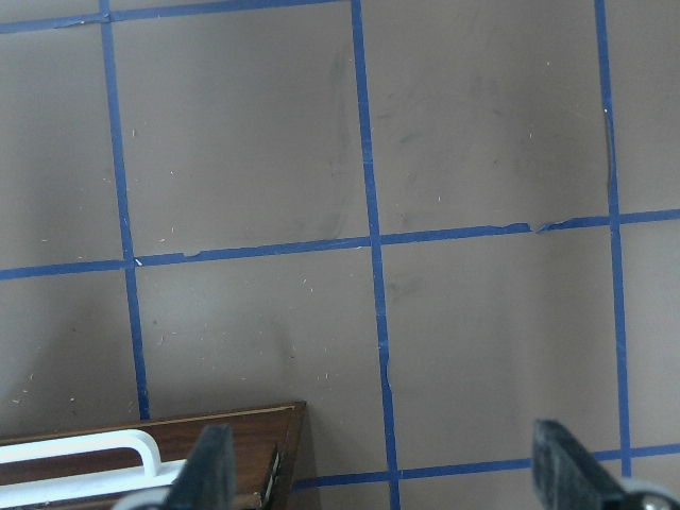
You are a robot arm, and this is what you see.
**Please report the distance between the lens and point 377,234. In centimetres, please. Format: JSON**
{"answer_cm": 48.8}

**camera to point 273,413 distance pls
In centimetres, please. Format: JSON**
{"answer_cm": 47.7}

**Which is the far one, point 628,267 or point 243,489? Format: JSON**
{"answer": "point 628,267"}

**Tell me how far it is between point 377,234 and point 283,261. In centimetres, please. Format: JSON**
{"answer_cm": 9.8}

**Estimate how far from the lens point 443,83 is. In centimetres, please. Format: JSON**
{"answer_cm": 48.0}

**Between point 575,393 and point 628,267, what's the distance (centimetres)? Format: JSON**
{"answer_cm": 13.8}

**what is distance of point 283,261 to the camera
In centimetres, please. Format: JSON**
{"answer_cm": 48.9}

